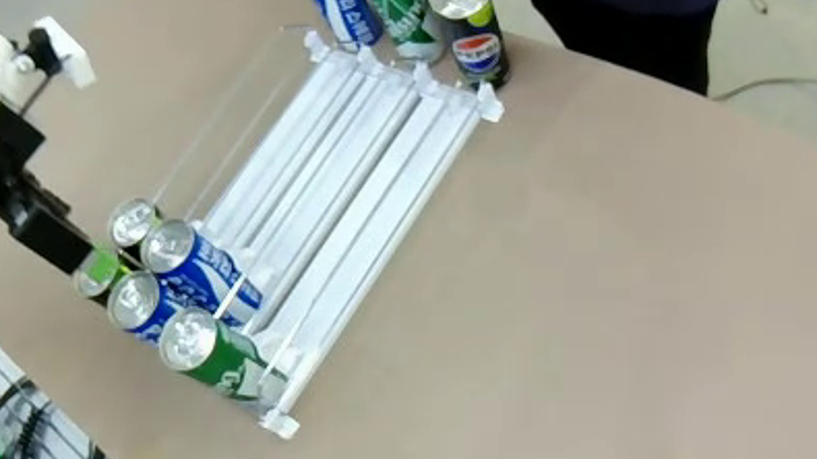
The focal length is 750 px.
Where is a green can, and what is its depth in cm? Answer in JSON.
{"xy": [205, 350], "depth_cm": 56.9}
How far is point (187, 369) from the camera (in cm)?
57.0
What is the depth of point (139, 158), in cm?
89.4
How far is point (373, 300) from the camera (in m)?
0.69
